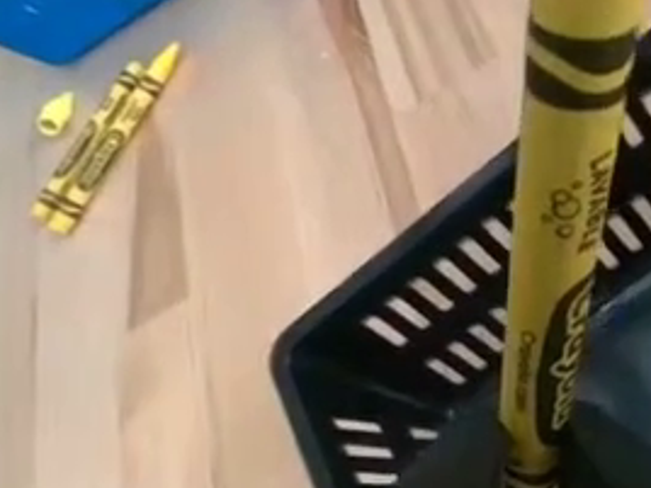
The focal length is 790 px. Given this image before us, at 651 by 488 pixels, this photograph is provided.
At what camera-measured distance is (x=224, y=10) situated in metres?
0.349

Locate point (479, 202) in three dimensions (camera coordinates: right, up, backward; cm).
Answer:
(3.2, 0.8, -15.9)

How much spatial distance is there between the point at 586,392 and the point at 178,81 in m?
0.231

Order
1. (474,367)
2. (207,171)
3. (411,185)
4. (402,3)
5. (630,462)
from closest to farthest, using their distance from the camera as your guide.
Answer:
1. (630,462)
2. (474,367)
3. (411,185)
4. (402,3)
5. (207,171)

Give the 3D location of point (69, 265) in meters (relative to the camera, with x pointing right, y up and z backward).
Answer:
(-0.102, -0.010, -0.344)

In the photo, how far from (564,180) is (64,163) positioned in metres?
0.326

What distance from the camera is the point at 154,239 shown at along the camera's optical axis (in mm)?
317

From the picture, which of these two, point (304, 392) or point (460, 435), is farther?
point (304, 392)

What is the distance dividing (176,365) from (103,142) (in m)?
0.122

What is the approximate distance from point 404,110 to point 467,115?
0.082ft

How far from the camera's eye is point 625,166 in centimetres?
16.3

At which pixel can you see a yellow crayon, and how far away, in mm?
(552, 178), 73 mm

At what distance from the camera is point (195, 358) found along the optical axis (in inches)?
10.86

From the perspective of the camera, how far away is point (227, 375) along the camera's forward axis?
0.263 meters

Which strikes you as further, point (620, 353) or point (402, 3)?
point (402, 3)

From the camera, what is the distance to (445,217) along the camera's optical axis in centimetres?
16.0

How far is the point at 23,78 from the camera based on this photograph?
0.436 m

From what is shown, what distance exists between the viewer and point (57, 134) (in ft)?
1.284
